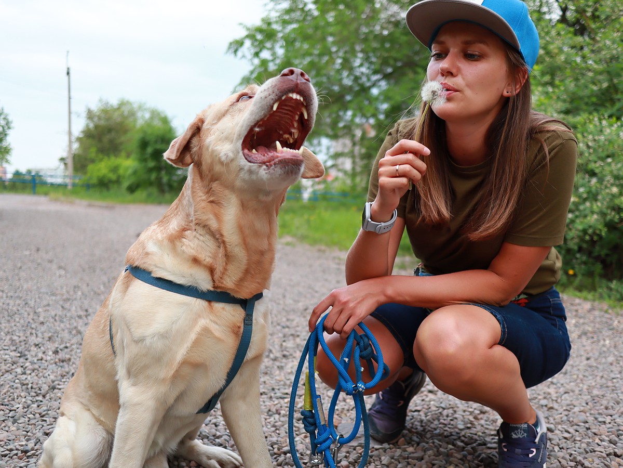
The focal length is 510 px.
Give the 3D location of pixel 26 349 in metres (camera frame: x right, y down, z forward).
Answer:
(-2.00, 0.81, 3.59)

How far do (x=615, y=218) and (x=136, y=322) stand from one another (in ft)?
19.5

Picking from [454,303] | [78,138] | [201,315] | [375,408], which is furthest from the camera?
[78,138]

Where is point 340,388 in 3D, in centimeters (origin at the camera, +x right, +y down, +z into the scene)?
(12, 62, 207)

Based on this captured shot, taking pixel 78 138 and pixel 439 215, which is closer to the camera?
pixel 439 215

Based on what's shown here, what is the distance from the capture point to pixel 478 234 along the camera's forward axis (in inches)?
83.6

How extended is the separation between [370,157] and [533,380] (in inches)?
440

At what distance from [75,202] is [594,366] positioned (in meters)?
19.4

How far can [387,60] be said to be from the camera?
12.7 meters

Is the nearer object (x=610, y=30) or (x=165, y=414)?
(x=165, y=414)

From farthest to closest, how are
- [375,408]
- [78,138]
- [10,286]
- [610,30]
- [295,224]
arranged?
[78,138], [295,224], [610,30], [10,286], [375,408]

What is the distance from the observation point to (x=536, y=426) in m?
2.20

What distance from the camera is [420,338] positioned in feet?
6.86

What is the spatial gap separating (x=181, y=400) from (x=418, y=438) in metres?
1.36

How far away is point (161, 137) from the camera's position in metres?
19.6

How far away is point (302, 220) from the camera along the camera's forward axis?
1283 cm

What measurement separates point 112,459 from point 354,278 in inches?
47.1

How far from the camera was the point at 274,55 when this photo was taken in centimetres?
1357

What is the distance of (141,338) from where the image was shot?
5.84 ft

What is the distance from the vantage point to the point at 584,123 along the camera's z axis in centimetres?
648

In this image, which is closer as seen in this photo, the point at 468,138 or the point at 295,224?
the point at 468,138

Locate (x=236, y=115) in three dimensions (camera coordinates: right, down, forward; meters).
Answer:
(-0.30, -0.47, 2.02)

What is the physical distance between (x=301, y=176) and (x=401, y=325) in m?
0.85
